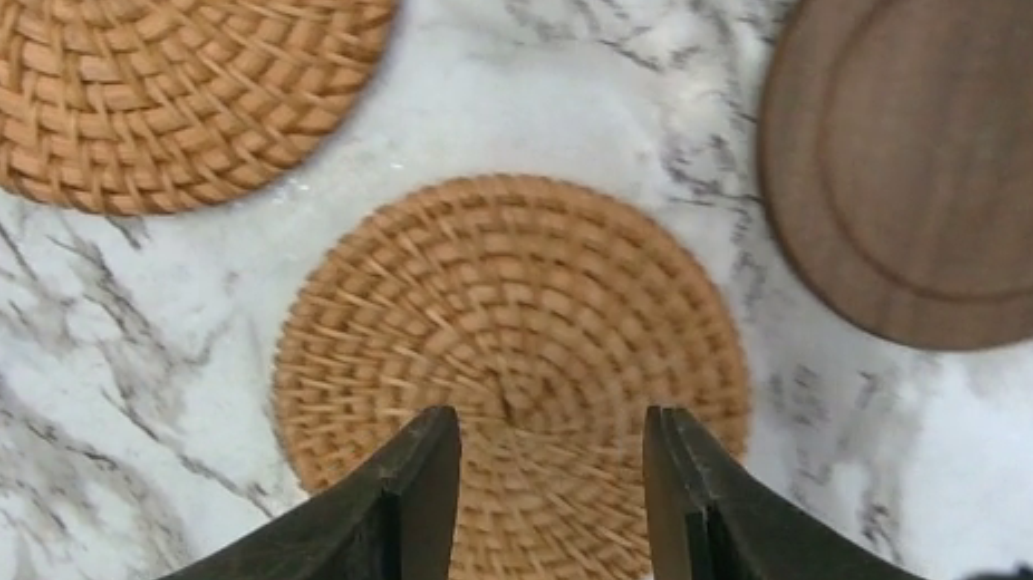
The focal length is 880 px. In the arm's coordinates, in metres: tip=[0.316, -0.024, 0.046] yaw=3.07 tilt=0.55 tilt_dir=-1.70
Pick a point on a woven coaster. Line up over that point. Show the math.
Woven coaster: at (520, 300)
Where the gripper would land: (549, 356)
Gap right in the image ≈ -0.005 m
Gap up in the image ≈ 0.012 m
Image right, in the arm's axes = (cos(yaw), sin(yaw)) = (cos(3.07), sin(3.07)) = (-0.997, 0.072)
Image up, in the arm's axes = (-sin(yaw), cos(yaw)) = (-0.072, -0.997)
Move = gap right · image right + gap up · image up = -0.005 · (-0.997, 0.072) + 0.012 · (-0.072, -0.997) = (0.004, -0.012) m
Target = tip + move = (0.316, -0.024) + (0.004, -0.012) = (0.320, -0.036) m
Length of the move = √(0.004² + (-0.012)²) = 0.013 m
Lined up already (within 0.02 m)? 0.013 < 0.02, so yes
